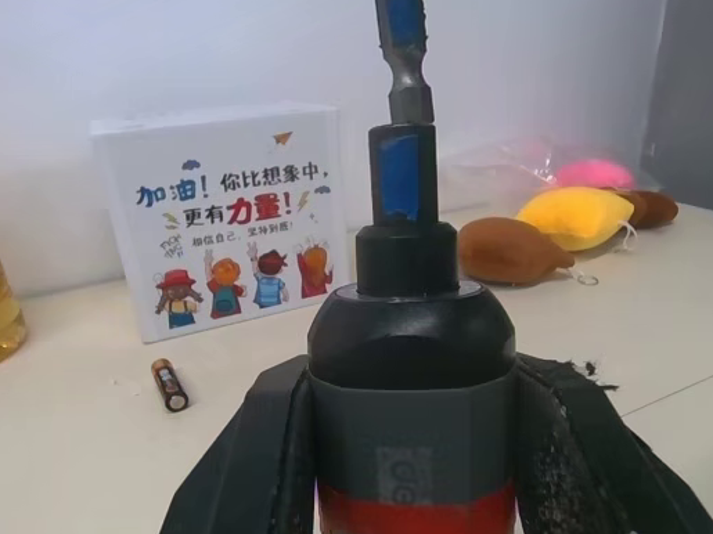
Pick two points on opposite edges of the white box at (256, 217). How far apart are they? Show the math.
True size ~ 16.3 cm
Endpoints: (115, 232), (341, 209)
Size in pixels = sqrt((341 - 115)**2 + (232 - 209)**2) = 227 px
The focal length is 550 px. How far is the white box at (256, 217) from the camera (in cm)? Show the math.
Distance = focal length * true size / size in pixels = 550 * 16.3 / 227 = 39.5 cm
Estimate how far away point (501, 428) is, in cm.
8.3
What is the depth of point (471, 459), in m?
0.081
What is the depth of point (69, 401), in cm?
34.0
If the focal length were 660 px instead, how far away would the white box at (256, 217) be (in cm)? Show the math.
Distance = focal length * true size / size in pixels = 660 * 16.3 / 227 = 47.4 cm
